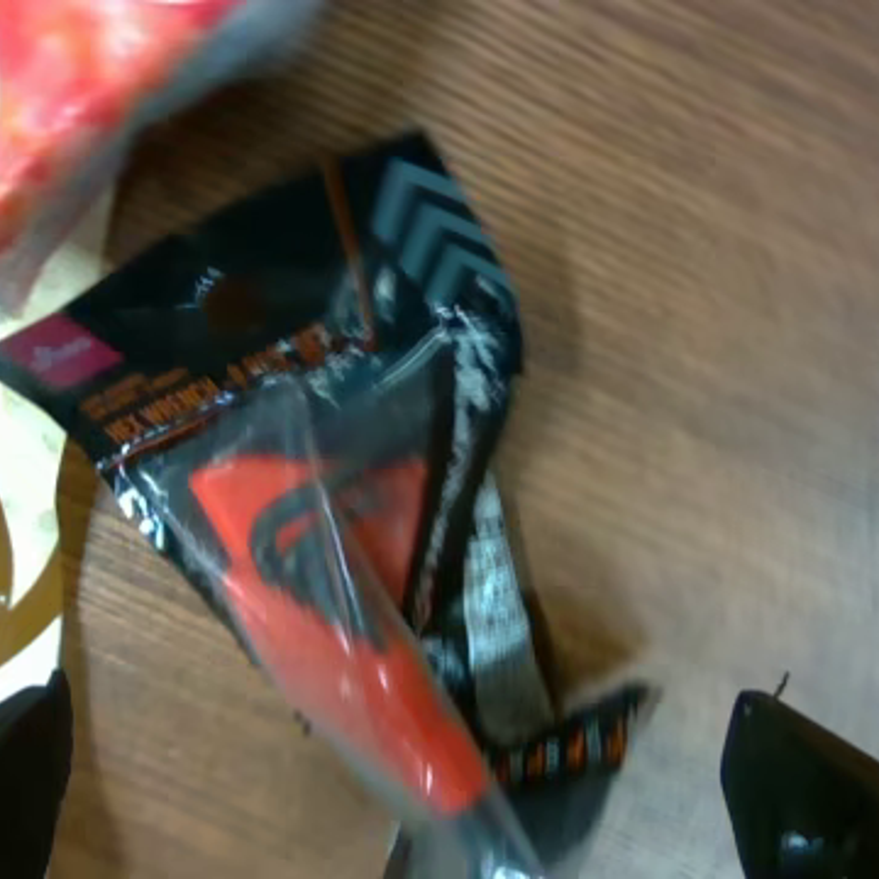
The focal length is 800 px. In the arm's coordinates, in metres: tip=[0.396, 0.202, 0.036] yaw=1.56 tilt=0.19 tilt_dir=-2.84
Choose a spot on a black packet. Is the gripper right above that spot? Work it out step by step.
Black packet: pixel (306, 465)
Where the gripper would land: (402, 656)
Offset right in the picture ≈ -0.013 m
Offset up in the picture ≈ 0.026 m
Picture right, in the arm's axes = (cos(yaw), sin(yaw)) = (cos(1.56), sin(1.56)) = (0.011, 1.000)
Picture up, in the arm's axes = (-sin(yaw), cos(yaw)) = (-1.000, 0.011)
Move = offset right · picture right + offset up · picture up = -0.013 · (0.011, 1.000) + 0.026 · (-1.000, 0.011) = (-0.026, -0.013) m
Target = tip + move = (0.396, 0.202) + (-0.026, -0.013) = (0.370, 0.189) m
Distance to move = √((-0.026)² + (-0.013)²) = 0.029 m
Lined up (within 0.02 m)? 0.029 ≥ 0.02, so no
